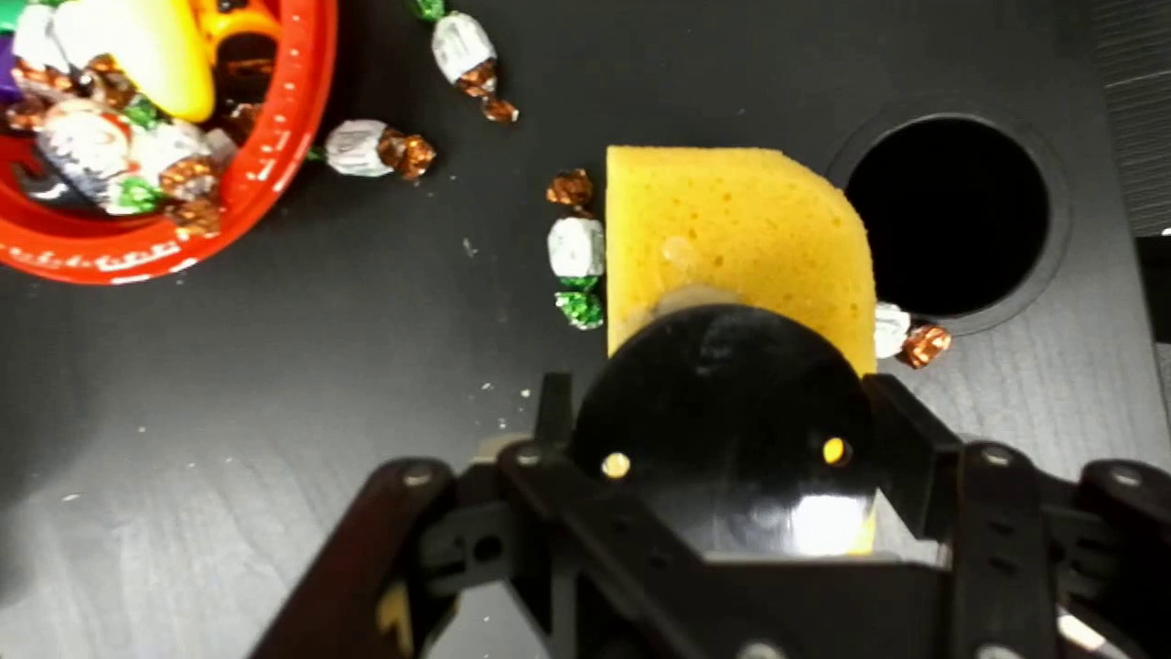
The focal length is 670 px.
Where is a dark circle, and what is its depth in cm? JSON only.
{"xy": [945, 189], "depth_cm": 24.9}
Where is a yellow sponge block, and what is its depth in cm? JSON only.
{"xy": [729, 222], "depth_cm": 16.4}
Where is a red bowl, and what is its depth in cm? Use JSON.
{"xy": [75, 250], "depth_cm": 22.6}
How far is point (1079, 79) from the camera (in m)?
0.238
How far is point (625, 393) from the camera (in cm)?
14.2
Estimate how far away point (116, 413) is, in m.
0.291
